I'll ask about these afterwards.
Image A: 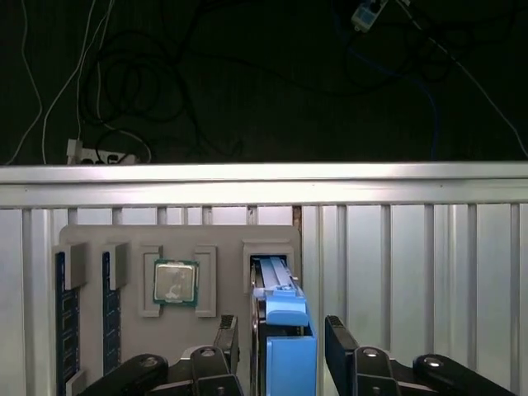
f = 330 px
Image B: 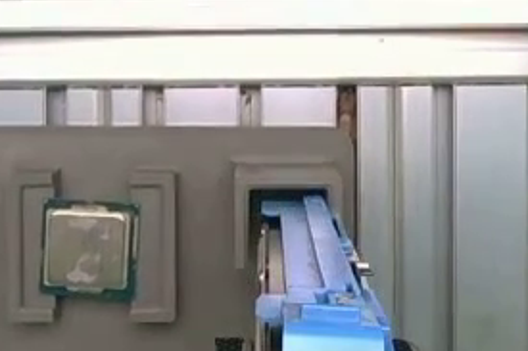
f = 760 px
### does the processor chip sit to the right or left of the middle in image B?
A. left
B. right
A

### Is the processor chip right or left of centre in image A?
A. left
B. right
A

